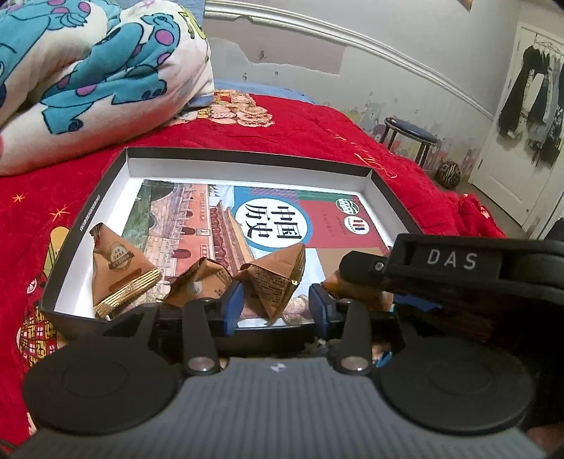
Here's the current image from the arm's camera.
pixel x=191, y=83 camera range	42.5 cm
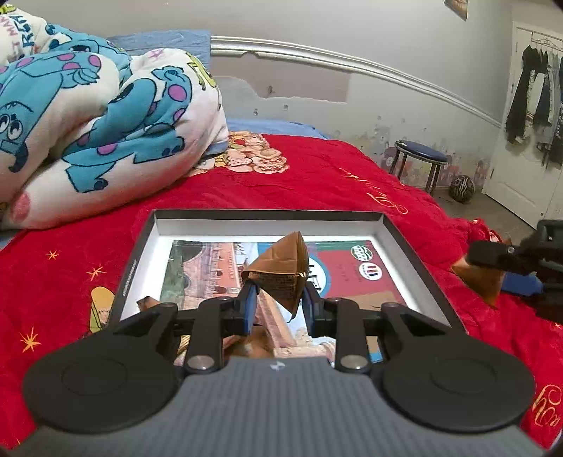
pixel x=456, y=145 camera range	176.2 cm
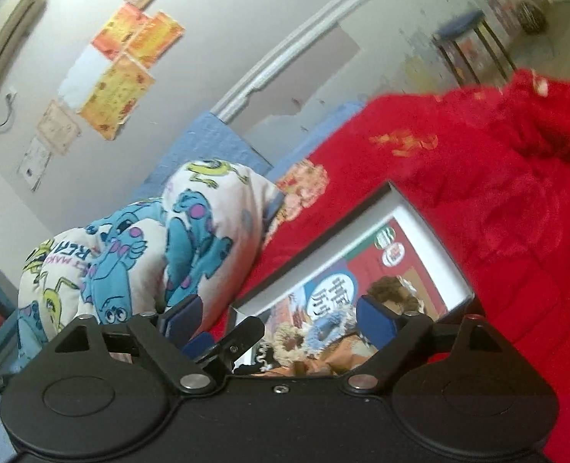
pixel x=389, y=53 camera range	113.9 cm
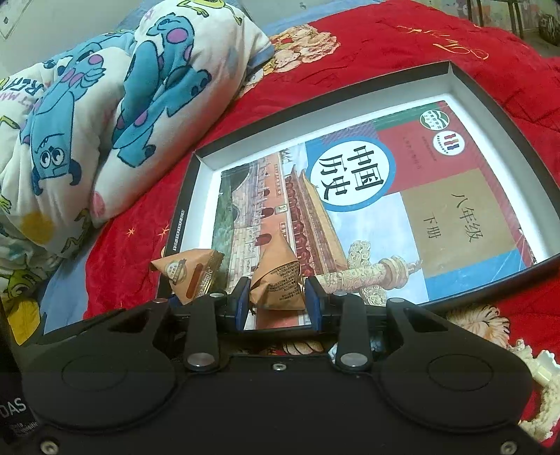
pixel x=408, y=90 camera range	22.4 cm
